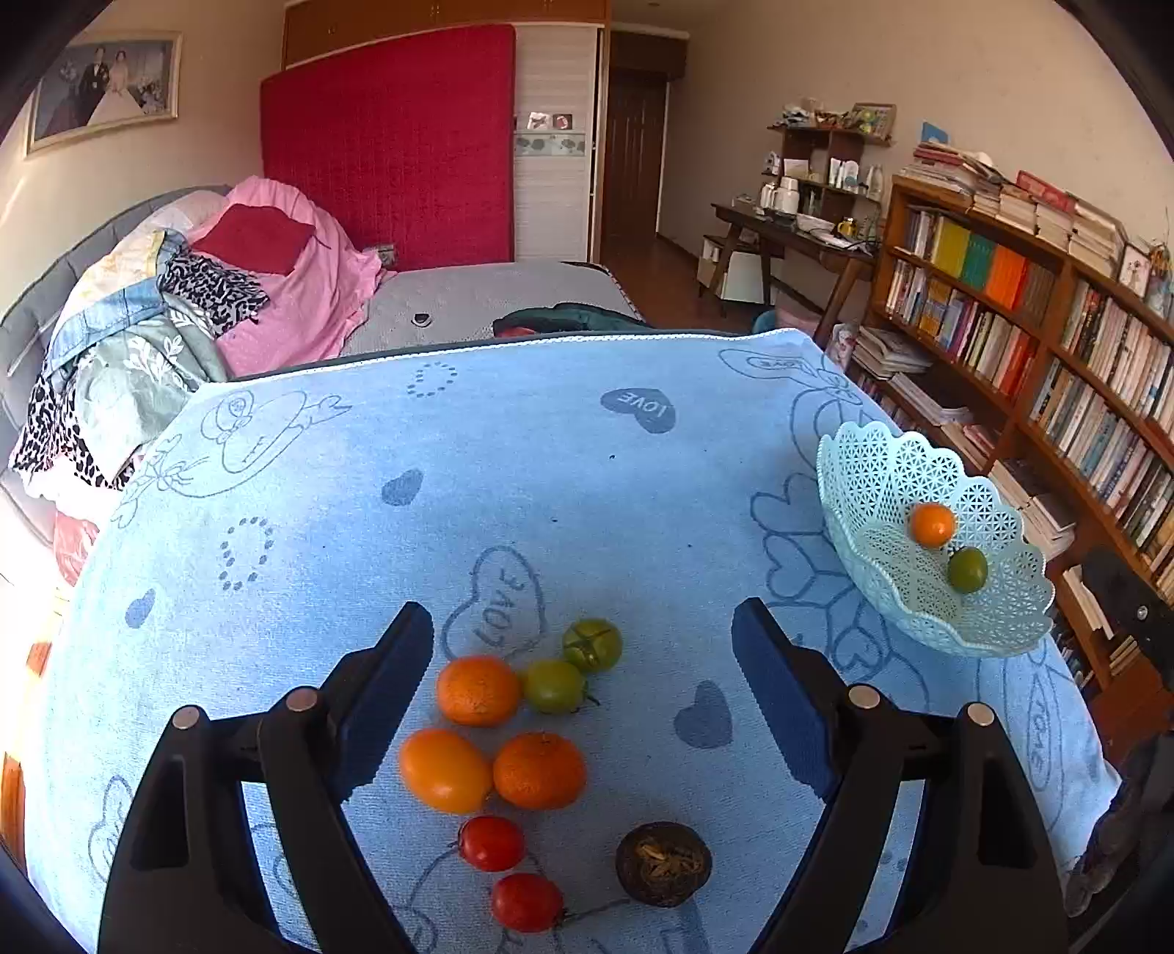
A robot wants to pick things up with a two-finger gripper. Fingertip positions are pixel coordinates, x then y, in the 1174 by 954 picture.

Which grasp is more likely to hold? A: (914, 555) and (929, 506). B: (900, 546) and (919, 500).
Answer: A

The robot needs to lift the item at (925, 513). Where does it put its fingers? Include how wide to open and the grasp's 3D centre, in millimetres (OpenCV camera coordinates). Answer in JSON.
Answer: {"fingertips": [[885, 507], [969, 547]], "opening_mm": 87, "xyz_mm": [271, 34, 277]}

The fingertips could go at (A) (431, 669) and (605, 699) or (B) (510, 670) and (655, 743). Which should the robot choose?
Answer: A

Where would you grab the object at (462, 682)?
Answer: [[459, 649], [603, 717]]

